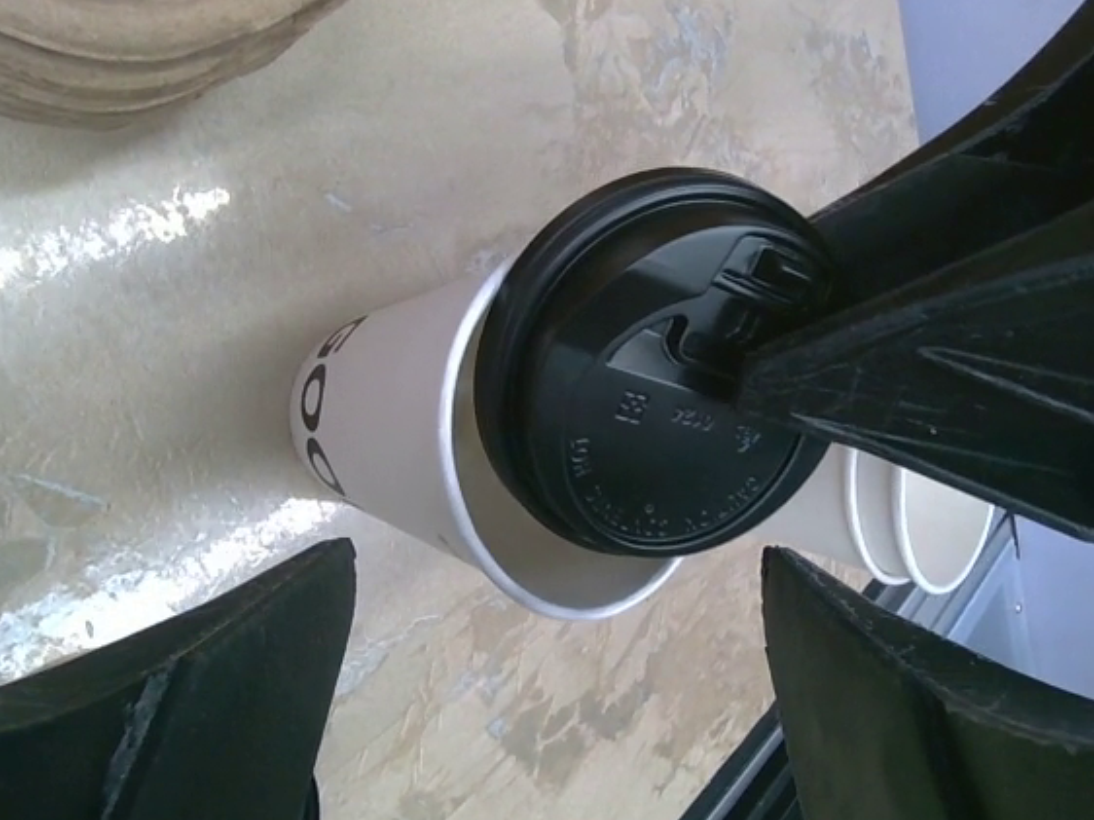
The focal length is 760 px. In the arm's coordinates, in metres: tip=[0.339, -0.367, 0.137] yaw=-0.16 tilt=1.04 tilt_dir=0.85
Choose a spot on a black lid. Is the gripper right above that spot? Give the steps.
Black lid: at (629, 312)
Going straight down, the gripper lands at: (496, 547)
Offset right in the picture ≈ 0.009 m
Offset up in the picture ≈ 0.048 m
Picture right, in the arm's axes = (cos(yaw), sin(yaw)) = (cos(-0.16), sin(-0.16)) = (0.987, -0.159)
Picture up, in the arm's axes = (-sin(yaw), cos(yaw)) = (0.159, 0.987)
Move = offset right × picture right + offset up × picture up = 0.009 × (0.987, -0.159) + 0.048 × (0.159, 0.987) = (0.017, 0.046) m
Goal = tip + move = (0.339, -0.367) + (0.017, 0.046) = (0.356, -0.321) m
Distance to move = √(0.017² + 0.046²) = 0.049 m
Lined up (within 0.02 m)? 0.049 ≥ 0.02, so no
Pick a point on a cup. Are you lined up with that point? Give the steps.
Cup: at (382, 419)
Going straight down, the gripper lands at: (496, 547)
Offset right in the picture ≈ -0.015 m
Offset up in the picture ≈ 0.027 m
Picture right, in the arm's axes = (cos(yaw), sin(yaw)) = (cos(-0.16), sin(-0.16)) = (0.987, -0.159)
Picture up, in the arm's axes = (-sin(yaw), cos(yaw)) = (0.159, 0.987)
Move = offset right × picture right + offset up × picture up = -0.015 × (0.987, -0.159) + 0.027 × (0.159, 0.987) = (-0.011, 0.029) m
Goal = tip + move = (0.339, -0.367) + (-0.011, 0.029) = (0.328, -0.338) m
Distance to move = √((-0.011)² + 0.029²) = 0.031 m
Lined up (within 0.02 m)? 0.031 ≥ 0.02, so no
